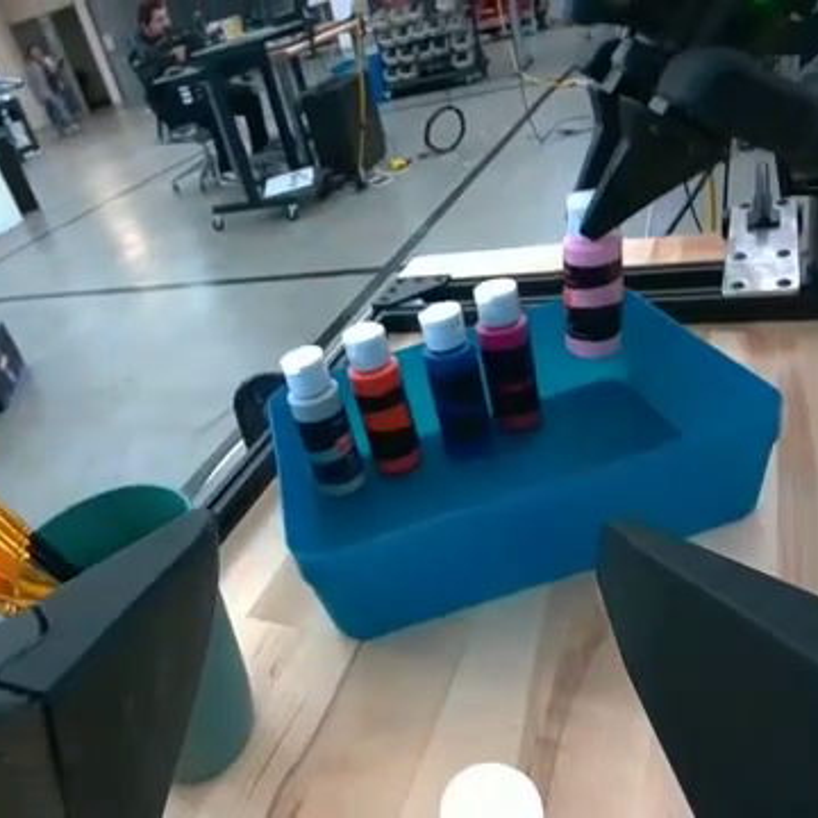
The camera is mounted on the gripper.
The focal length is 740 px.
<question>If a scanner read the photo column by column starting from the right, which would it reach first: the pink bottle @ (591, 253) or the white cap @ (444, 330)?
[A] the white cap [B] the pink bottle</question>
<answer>B</answer>
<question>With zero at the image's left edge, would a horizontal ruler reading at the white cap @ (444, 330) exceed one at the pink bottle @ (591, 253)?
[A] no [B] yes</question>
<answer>A</answer>
